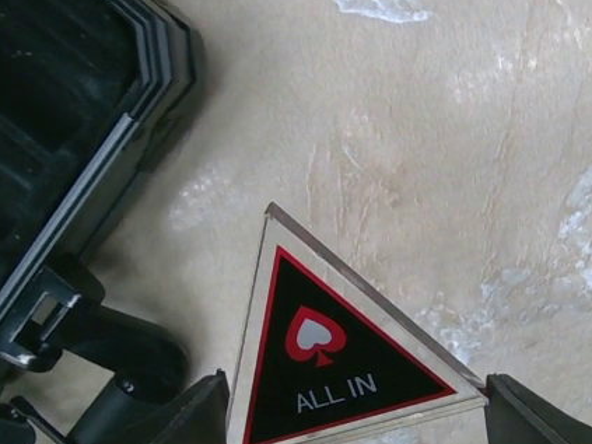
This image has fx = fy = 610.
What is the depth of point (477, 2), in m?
0.208
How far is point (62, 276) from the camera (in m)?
0.188
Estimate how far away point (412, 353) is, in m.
0.142
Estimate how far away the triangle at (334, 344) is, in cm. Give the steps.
Physical span ≈ 5.3 cm
Edges: (307, 231), (357, 438)
Span in the image = √((357 - 307)² + (438 - 231)²) = 213 px
Depth = focal length × physical span / span in the image = 610 × 5.3 / 213 = 15.2 cm
